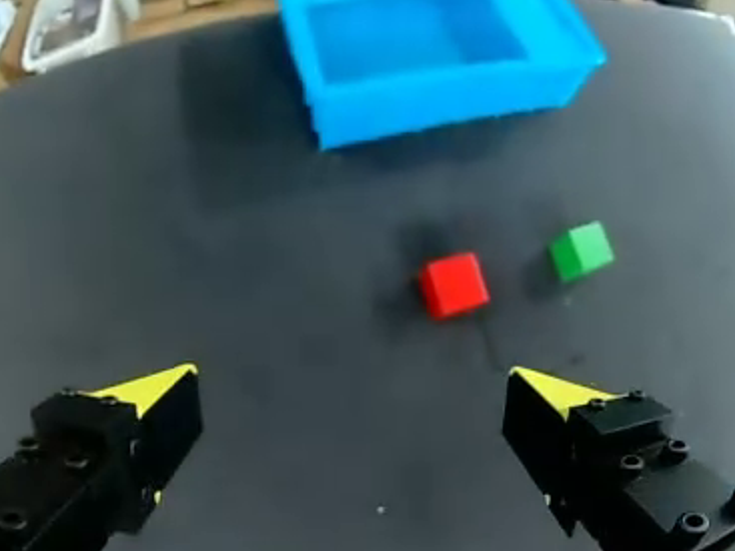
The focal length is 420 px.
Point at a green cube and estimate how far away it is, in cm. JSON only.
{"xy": [581, 249], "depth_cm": 25.3}
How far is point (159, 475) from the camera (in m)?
0.085
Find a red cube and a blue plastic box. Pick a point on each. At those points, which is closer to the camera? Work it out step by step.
Red cube: at (451, 279), depth: about 24.1 cm
Blue plastic box: at (417, 29), depth: about 34.7 cm
Depths: 24.1 < 34.7
Closer to the camera: red cube
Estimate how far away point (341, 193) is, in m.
0.286
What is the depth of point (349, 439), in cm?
22.8
